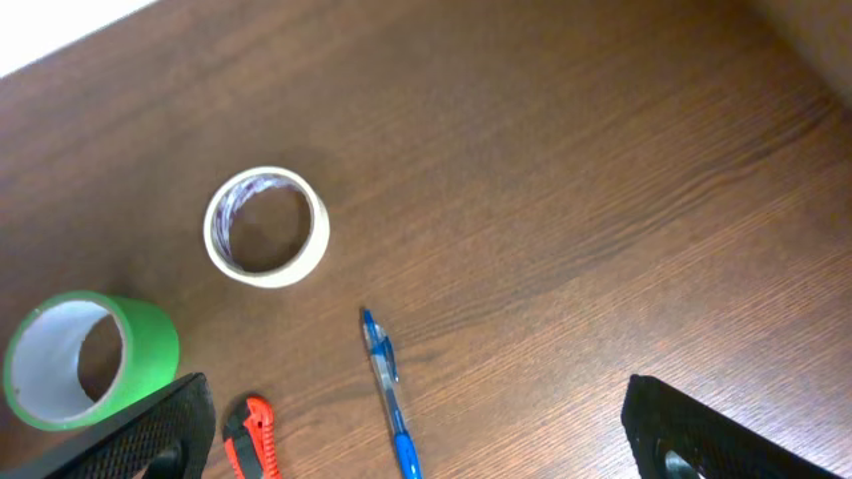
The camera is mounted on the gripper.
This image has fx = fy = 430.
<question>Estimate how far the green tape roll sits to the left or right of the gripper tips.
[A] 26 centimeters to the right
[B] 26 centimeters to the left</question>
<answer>B</answer>
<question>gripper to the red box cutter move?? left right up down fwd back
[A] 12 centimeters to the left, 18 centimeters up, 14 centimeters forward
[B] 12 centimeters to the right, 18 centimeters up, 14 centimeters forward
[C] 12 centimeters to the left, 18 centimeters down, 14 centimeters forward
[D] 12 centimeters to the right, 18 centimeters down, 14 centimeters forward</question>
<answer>C</answer>
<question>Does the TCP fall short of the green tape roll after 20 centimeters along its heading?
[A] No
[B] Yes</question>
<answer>A</answer>
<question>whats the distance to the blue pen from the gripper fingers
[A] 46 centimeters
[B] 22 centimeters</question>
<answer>B</answer>
